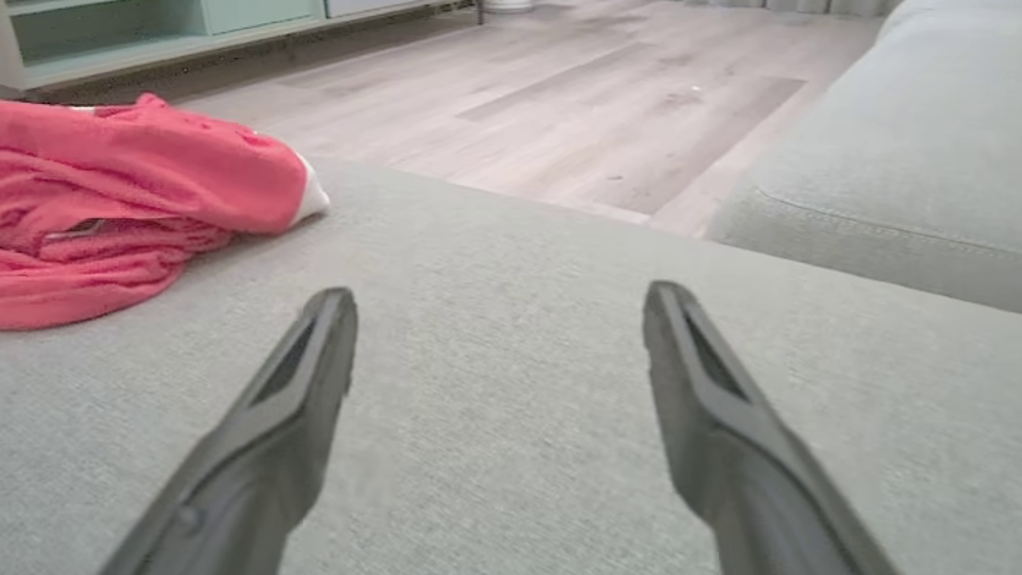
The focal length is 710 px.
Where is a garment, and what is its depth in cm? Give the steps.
Pixel: (87, 191)
Opposite edges: (41, 104), (48, 325)
Apparent size = √((48 - 41)² + (325 - 104)²) = 221 px
Actual size ≈ 12.0 cm
Depth = focal length · actual size / apparent size = 710 · 12.0 / 221 = 38.6 cm
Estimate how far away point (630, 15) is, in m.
3.433
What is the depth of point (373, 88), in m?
2.285
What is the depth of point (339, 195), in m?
0.522
